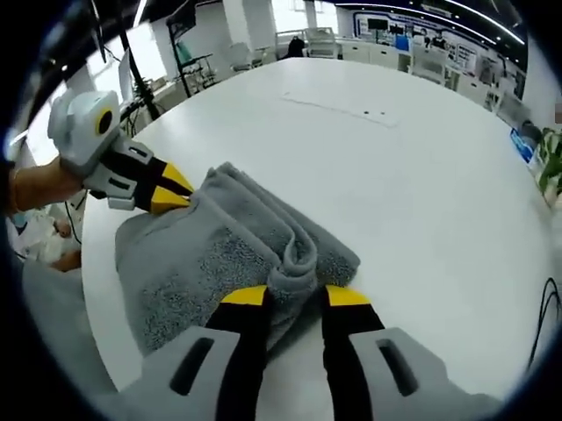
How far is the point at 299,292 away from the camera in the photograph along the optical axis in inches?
4.17

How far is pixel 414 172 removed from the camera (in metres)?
0.190

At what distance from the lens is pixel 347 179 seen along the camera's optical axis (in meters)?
0.196

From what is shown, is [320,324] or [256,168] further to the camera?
[256,168]

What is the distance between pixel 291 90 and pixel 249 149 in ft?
0.848

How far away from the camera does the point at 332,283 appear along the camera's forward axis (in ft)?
0.393

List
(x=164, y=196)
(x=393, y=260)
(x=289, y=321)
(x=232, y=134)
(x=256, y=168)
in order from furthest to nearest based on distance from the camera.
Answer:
(x=232, y=134) → (x=256, y=168) → (x=164, y=196) → (x=393, y=260) → (x=289, y=321)

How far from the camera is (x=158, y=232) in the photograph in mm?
148

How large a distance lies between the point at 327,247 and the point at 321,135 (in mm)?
182

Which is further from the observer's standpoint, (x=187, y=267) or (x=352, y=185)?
(x=352, y=185)

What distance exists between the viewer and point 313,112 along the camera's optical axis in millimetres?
306

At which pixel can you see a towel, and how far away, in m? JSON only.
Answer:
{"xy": [184, 272], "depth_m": 0.122}

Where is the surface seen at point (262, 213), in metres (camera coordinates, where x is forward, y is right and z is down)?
(0.150, -0.022, 0.007)

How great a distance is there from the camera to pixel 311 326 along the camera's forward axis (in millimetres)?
114

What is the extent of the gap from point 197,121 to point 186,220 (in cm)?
33.6

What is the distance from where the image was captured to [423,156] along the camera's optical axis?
0.206 meters

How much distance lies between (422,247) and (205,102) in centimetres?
63.2

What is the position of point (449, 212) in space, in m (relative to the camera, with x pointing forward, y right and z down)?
(0.150, 0.175, 0.009)
